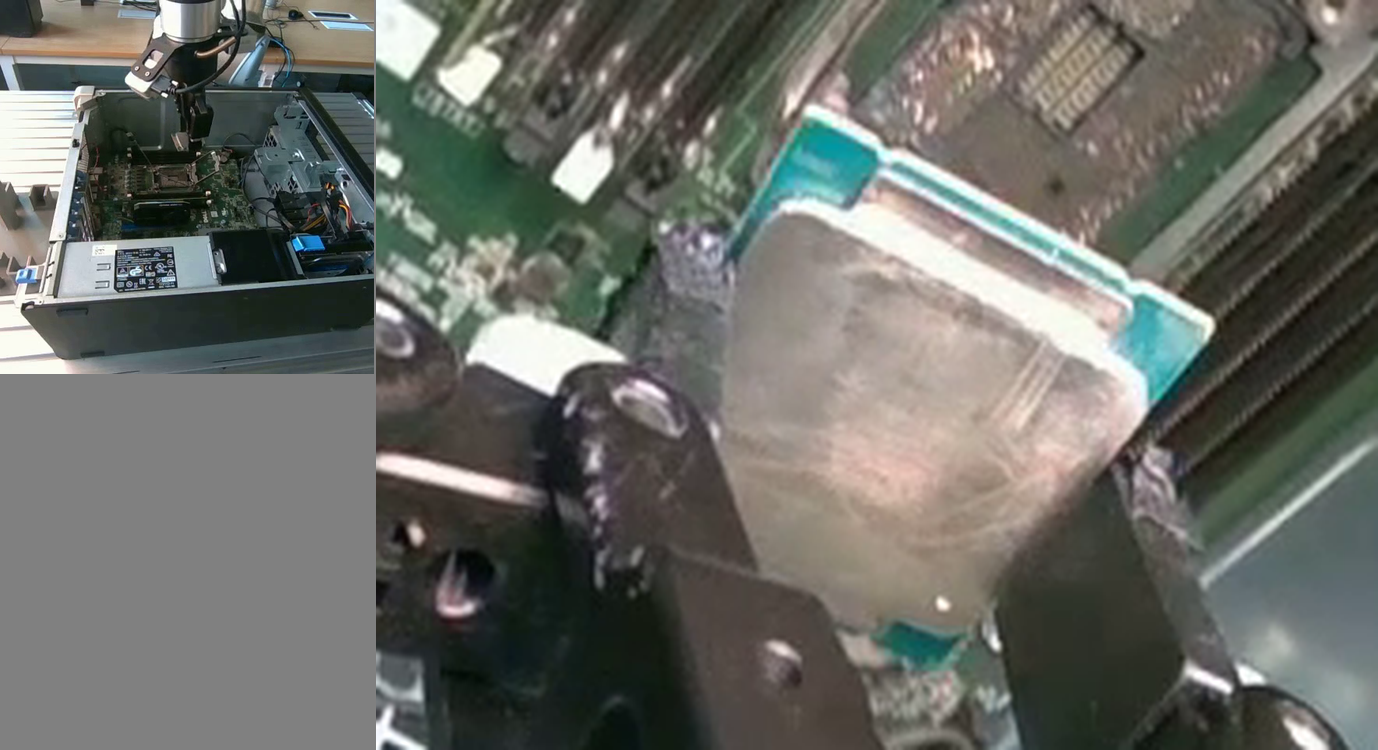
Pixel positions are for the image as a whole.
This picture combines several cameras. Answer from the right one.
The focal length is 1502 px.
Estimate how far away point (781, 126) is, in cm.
25.8
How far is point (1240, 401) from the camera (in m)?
0.289
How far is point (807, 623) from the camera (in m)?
0.091
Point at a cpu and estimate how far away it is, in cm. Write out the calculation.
Location: (924, 389)
Opposite edges: (730, 305), (1070, 491)
Apparent span = √((1070 - 730)² + (491 - 305)²) = 388 px
Real span ≈ 3.9 cm
Depth = focal length × real span / apparent span = 1502 × 3.9 / 388 = 15.1 cm
